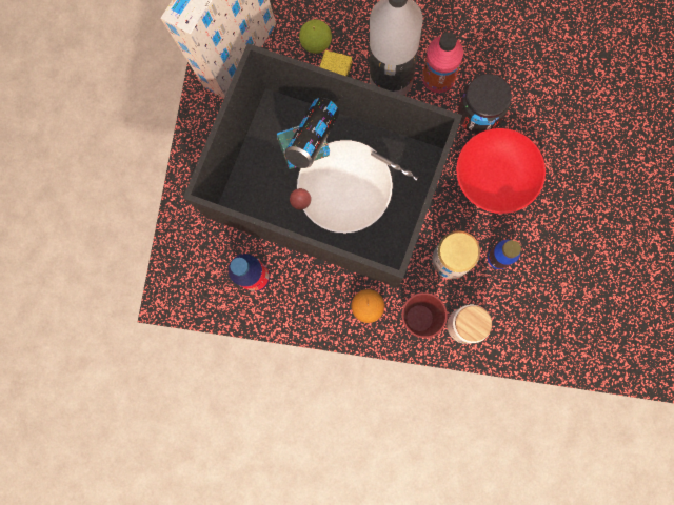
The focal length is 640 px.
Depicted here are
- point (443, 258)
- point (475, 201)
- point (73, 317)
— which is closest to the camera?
point (443, 258)

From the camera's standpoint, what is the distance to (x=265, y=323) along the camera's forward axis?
1224 mm

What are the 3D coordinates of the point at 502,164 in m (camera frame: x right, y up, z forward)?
(0.323, 0.171, 1.244)

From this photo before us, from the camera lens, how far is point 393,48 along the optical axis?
1066 millimetres

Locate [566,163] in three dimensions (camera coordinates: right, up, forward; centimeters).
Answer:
(44.6, 17.3, 124.2)

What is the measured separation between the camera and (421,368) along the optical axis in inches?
79.09

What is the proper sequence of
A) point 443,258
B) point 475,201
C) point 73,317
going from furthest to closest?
point 73,317, point 475,201, point 443,258

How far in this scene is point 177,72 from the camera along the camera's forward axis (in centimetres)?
220.2

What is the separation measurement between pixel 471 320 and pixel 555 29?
0.63 m

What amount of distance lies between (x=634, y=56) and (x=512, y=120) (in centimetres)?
27.7

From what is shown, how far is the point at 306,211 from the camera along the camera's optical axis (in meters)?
1.20

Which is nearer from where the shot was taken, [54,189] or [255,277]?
[255,277]

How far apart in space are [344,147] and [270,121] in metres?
0.17

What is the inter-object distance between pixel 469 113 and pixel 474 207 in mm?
181

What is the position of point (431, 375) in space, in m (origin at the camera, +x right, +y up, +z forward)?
(0.296, -0.386, 2.004)

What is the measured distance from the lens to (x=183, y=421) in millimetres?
2021

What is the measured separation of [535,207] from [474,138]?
18.0 centimetres

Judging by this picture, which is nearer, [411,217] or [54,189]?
[411,217]

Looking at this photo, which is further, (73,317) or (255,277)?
(73,317)

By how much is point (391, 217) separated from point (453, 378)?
926 millimetres

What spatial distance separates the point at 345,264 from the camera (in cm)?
116.0

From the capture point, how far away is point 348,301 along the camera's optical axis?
1223 mm

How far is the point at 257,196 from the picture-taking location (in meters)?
1.26
